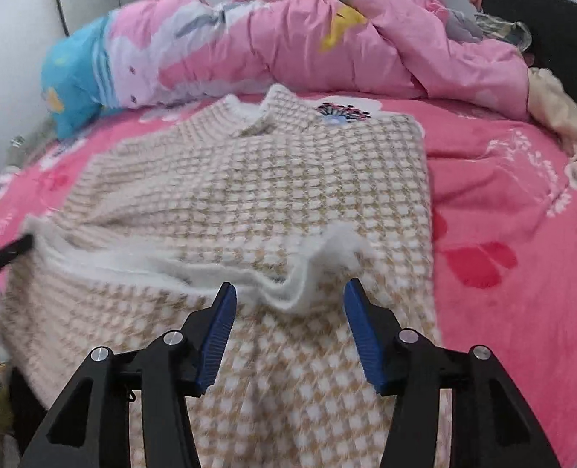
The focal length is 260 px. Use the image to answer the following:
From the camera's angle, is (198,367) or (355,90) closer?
(198,367)

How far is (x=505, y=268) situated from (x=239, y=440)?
0.769 ft

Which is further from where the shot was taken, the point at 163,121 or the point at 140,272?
the point at 163,121

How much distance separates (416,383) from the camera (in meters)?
0.057

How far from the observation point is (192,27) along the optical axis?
1.166ft

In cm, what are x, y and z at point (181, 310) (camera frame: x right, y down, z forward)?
(-6.4, 4.7, 14.4)

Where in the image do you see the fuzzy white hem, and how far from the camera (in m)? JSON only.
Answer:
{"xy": [223, 270], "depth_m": 0.156}

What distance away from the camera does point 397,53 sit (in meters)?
0.344

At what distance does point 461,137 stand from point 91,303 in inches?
17.68

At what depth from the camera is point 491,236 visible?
189 mm

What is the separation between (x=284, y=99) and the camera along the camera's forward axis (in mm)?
314

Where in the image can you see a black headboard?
(569, 27)

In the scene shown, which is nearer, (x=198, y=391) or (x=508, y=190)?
(x=198, y=391)

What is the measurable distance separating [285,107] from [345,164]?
159 millimetres

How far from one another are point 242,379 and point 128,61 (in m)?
0.665

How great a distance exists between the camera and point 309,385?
5.08 inches

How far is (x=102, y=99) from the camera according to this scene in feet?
1.712

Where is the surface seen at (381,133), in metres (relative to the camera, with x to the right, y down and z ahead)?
(0.083, -0.089, 0.212)

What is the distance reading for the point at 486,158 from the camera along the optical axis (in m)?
0.247
